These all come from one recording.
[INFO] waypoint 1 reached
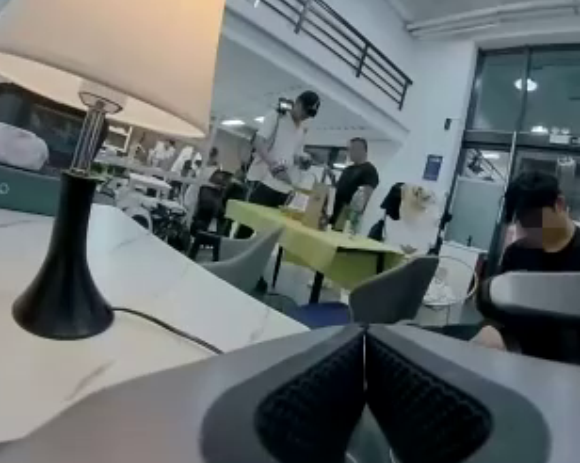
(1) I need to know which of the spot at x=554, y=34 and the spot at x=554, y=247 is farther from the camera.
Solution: the spot at x=554, y=34
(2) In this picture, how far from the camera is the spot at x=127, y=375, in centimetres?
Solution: 20.9 centimetres
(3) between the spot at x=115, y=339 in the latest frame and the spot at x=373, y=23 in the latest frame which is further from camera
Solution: the spot at x=373, y=23 in the latest frame
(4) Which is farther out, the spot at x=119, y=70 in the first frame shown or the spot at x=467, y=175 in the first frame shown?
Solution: the spot at x=467, y=175 in the first frame shown
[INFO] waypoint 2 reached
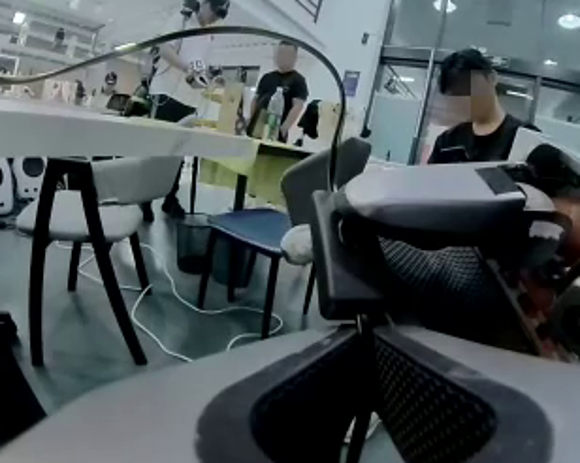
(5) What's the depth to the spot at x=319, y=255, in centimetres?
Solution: 11.3 centimetres
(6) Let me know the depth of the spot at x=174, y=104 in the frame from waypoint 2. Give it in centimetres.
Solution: 177.9 centimetres
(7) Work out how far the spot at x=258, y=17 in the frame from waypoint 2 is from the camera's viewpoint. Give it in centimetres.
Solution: 318.7 centimetres
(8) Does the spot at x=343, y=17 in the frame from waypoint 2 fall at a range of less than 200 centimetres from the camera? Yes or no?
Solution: no
